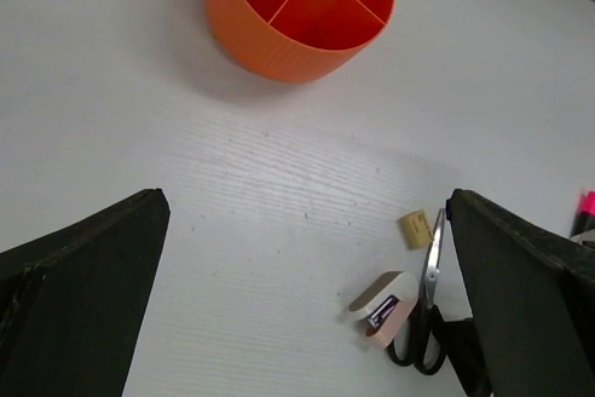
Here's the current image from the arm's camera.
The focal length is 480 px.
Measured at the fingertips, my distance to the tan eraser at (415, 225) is 31.9 centimeters.
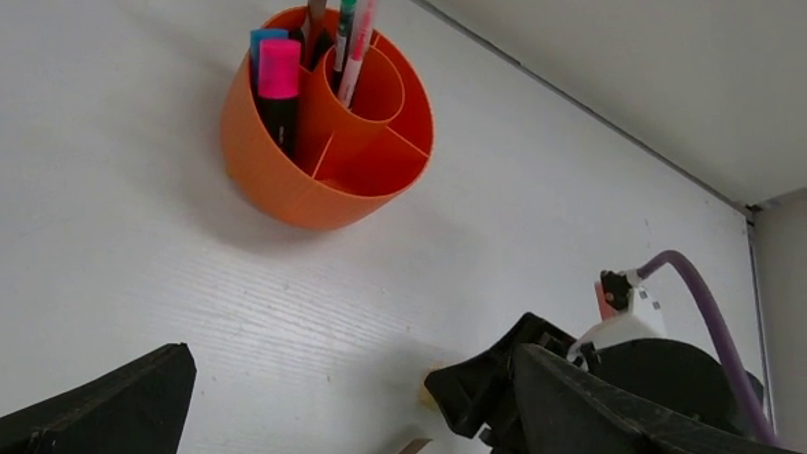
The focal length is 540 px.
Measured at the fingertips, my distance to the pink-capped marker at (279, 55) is 24.7 centimeters.
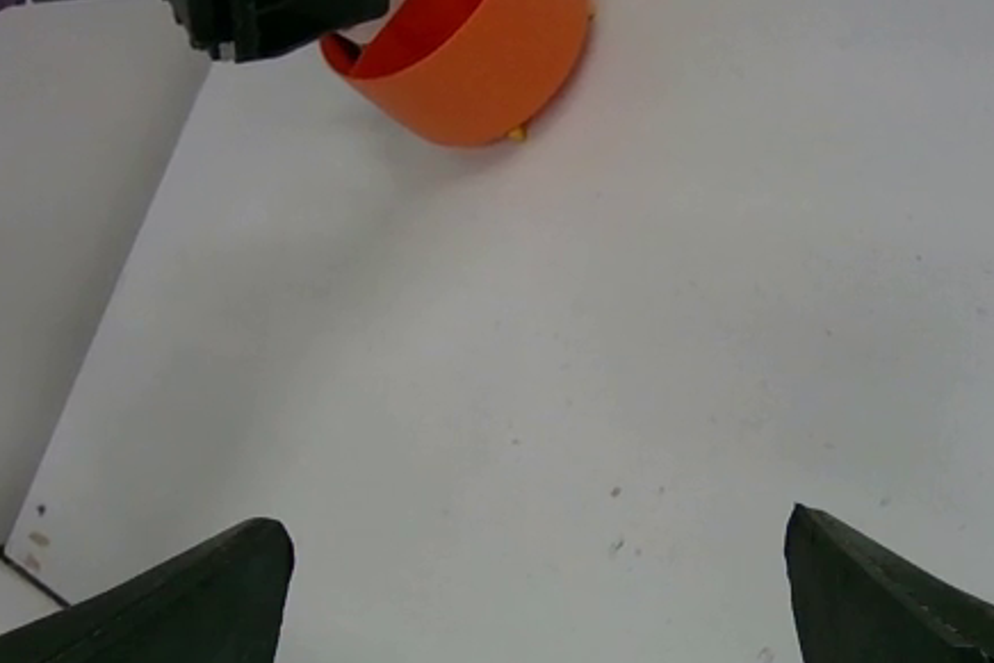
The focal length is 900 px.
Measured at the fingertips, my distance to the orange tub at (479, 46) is 39.0 centimeters.
